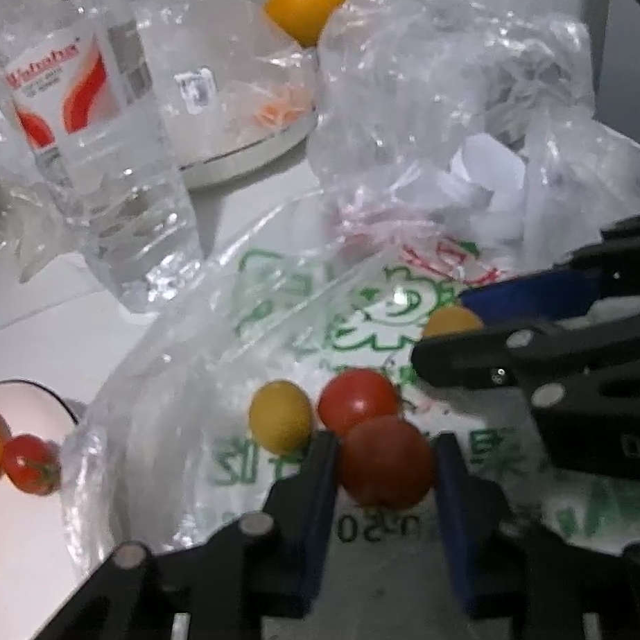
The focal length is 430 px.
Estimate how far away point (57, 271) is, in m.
0.250
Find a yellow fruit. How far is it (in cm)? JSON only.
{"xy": [279, 419], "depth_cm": 14.3}
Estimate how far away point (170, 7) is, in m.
0.195
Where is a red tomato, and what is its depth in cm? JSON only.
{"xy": [387, 466], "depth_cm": 10.8}
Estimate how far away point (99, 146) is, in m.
0.139
